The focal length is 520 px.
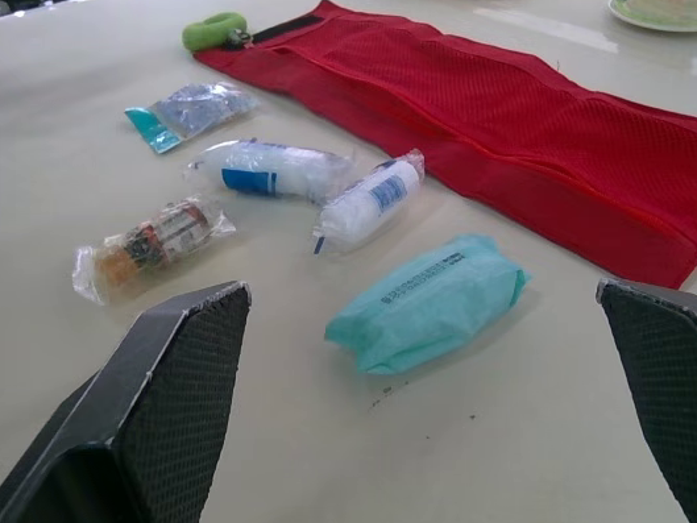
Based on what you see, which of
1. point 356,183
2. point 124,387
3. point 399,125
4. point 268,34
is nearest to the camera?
point 124,387

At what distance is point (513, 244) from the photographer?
11.41 inches

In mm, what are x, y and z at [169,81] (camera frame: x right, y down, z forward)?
(-170, -171, 495)

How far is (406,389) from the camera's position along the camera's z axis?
223 mm

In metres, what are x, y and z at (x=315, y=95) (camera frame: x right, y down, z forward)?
(-0.028, -0.141, 0.437)

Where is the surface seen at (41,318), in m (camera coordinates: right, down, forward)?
(-0.162, 0.030, 0.276)

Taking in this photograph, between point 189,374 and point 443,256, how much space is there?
19.2 centimetres

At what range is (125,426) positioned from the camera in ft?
0.193

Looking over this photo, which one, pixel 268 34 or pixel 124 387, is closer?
pixel 124 387

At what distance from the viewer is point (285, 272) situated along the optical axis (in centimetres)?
29.0

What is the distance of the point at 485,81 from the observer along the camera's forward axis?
42.3cm

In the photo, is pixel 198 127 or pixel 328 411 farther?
pixel 198 127

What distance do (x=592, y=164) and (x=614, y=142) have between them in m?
0.030

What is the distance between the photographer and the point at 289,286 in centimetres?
28.1

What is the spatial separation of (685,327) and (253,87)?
0.462 m

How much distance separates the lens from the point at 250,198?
34.6 centimetres

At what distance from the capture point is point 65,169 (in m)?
0.391

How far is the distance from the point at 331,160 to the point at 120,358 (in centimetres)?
27.3

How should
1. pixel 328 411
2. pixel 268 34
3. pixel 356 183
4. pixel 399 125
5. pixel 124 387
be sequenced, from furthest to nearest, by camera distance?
pixel 268 34 → pixel 399 125 → pixel 356 183 → pixel 328 411 → pixel 124 387

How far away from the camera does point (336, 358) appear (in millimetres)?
238

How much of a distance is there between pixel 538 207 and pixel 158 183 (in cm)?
25.6

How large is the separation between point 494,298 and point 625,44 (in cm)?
40.1

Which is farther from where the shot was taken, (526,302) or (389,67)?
(389,67)
